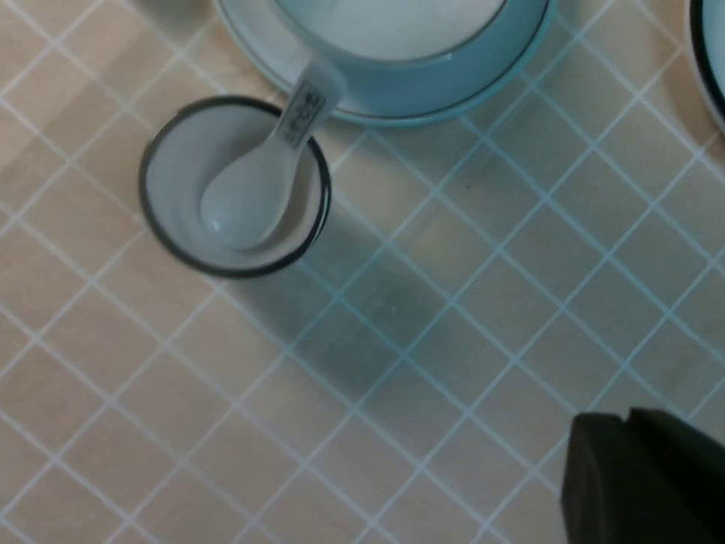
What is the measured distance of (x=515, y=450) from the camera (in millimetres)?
370

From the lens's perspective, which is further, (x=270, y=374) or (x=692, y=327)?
(x=692, y=327)

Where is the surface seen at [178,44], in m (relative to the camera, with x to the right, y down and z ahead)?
(-0.093, -0.116, 0.353)

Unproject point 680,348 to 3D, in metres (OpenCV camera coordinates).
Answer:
(0.178, 0.043, 0.381)

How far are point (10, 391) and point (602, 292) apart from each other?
1.026 ft

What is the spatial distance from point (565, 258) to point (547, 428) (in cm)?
9.4

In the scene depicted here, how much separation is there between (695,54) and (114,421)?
14.04 inches

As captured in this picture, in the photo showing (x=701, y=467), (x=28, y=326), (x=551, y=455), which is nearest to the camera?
(x=701, y=467)

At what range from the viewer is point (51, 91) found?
13.64 inches

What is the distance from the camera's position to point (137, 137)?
351 mm

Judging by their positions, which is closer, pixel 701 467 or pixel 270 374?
pixel 701 467

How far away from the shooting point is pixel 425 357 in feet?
1.200

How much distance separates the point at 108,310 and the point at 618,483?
0.307 metres

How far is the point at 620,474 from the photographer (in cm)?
9.0

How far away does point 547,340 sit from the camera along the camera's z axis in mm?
373

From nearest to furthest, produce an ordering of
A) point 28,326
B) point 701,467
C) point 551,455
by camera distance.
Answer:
point 701,467
point 28,326
point 551,455

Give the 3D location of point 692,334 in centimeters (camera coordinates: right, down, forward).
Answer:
(18.5, 3.5, 38.2)

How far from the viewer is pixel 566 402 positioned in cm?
37.4

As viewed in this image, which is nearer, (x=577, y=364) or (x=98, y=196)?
(x=98, y=196)

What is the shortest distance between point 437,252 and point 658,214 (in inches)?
5.02

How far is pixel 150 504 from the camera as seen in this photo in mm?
350

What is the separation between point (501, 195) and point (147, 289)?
193 mm

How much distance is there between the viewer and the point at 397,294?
0.364m
